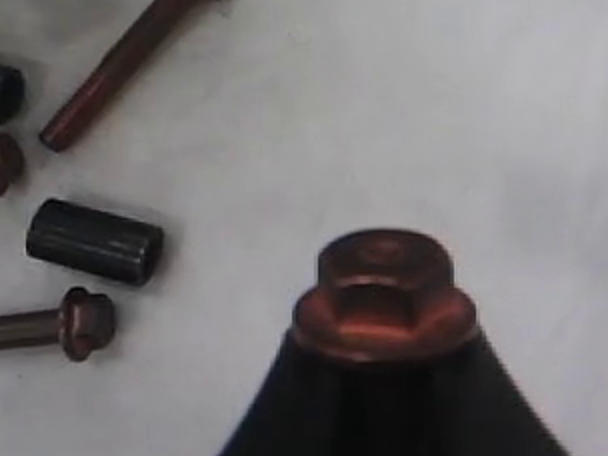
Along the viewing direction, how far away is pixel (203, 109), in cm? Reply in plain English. The camera is separated from pixel (203, 109) by 29.3 cm.
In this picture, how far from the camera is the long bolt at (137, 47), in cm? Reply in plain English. The scene depth at the long bolt at (137, 47) is 29.1 cm.
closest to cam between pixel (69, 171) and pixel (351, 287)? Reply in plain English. Weighing pixel (69, 171) against pixel (351, 287) for camera distance, the nearer is pixel (351, 287).
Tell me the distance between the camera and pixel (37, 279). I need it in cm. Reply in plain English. From where the picture was taken, pixel (37, 279) is about 29.8 cm away.
